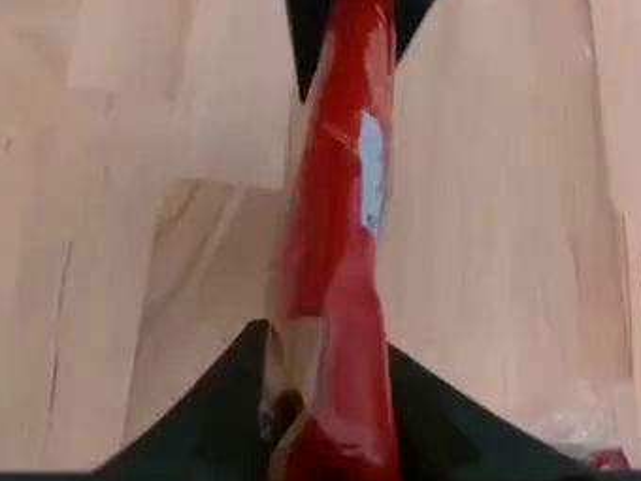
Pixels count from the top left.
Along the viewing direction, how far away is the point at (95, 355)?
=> 8.0 in or so.
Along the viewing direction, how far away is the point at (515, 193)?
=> 10.2 in or so.
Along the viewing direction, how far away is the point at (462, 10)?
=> 11.3 in or so.
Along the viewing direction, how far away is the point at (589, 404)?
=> 9.2 in or so.
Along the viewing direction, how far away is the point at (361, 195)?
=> 3.3 in or so.
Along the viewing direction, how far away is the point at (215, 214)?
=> 9.0 in or so.
